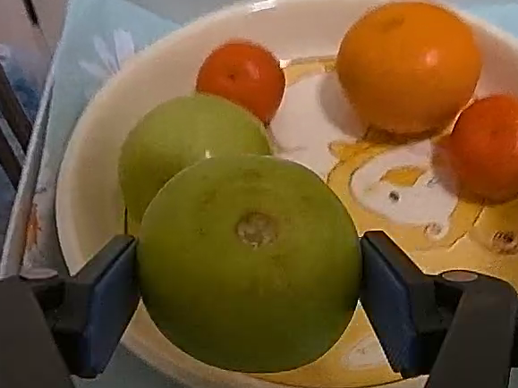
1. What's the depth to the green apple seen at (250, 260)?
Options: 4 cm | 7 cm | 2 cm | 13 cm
13 cm
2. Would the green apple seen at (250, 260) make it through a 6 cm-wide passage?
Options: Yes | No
Yes
